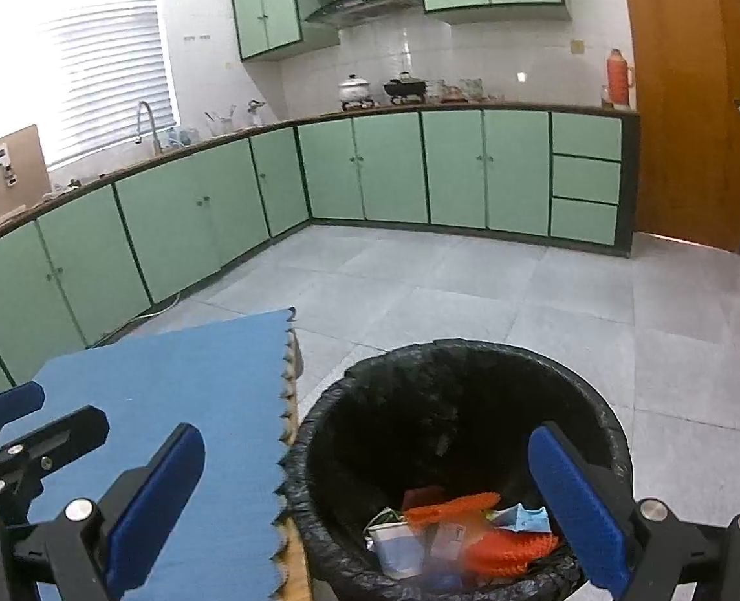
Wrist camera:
Find the distance between the bin near [464, 477] and the camera. -> 0.52 metres
What distance is the trash near [457, 529] from the camera at? -> 0.43 metres
depth check: the spot at pixel [179, 352] vs the spot at pixel [596, 39], which is farther -> the spot at pixel [596, 39]
the spot at pixel [575, 79] further than 0.8 metres from cam -> yes
